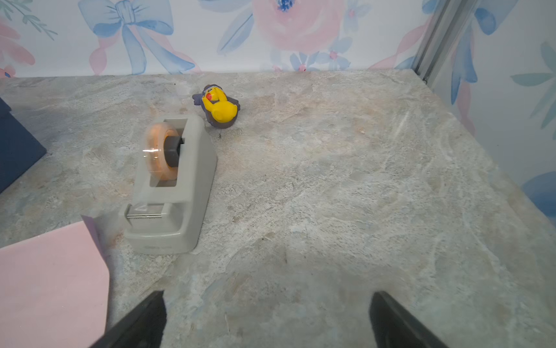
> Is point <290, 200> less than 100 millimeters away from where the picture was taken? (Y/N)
N
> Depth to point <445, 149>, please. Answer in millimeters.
approx. 263 millimeters
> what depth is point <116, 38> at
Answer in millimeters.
approx. 368 millimeters
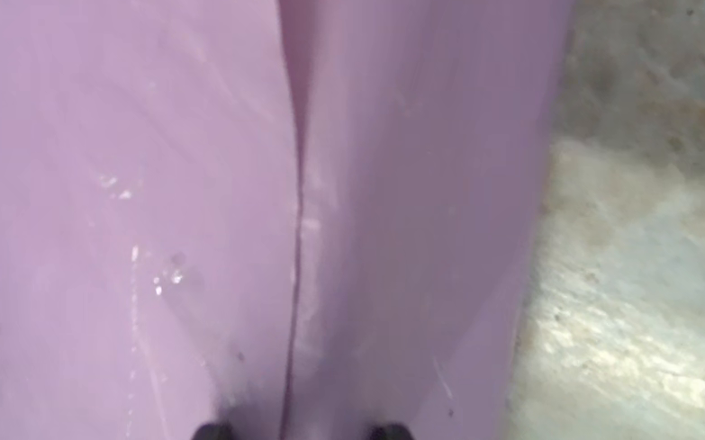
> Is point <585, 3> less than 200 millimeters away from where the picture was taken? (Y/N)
Y
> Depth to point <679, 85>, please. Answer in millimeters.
approx. 118 millimeters
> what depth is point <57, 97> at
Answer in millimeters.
approx. 82 millimeters
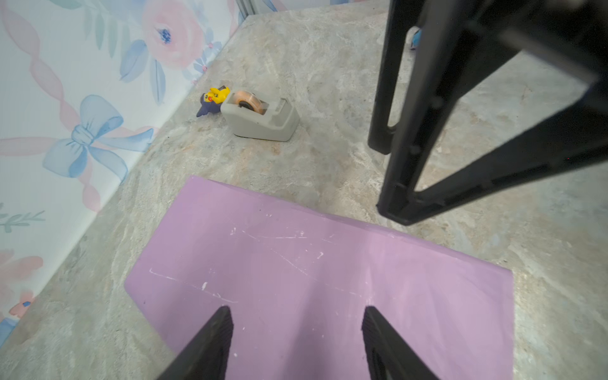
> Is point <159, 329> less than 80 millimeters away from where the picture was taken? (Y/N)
N
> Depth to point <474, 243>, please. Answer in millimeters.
approx. 208 millimeters
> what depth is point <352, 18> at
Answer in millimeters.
approx. 438 millimeters
